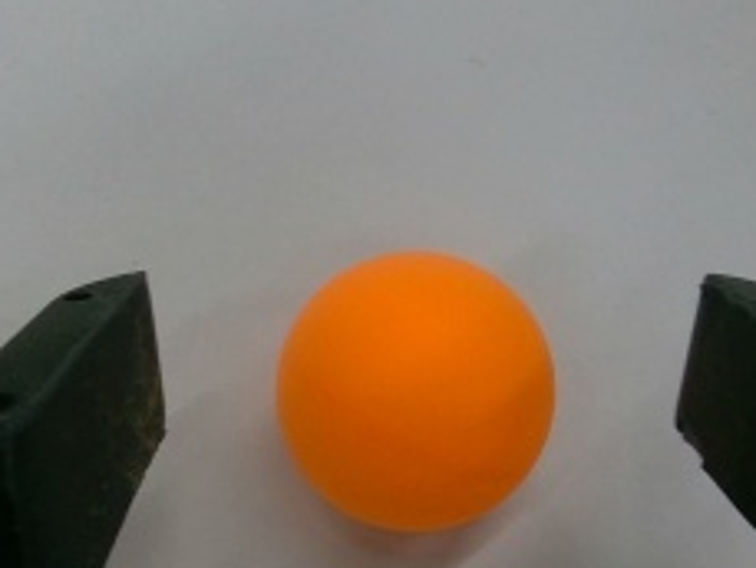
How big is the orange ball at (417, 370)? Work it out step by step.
Actual size: about 3.8 cm
Edge pixels: (417, 252), (417, 533)
Size in the image = 533 - 252 = 281 px
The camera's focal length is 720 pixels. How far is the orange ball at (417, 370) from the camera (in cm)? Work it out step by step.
Depth = focal length * actual size / size in the image = 720 * 3.8 / 281 = 9.7 cm
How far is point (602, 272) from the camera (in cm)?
13.8
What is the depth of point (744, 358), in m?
0.09
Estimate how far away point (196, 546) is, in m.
0.11
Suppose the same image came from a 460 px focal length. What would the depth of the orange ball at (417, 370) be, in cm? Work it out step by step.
Depth = focal length * actual size / size in the image = 460 * 3.8 / 281 = 6.2 cm
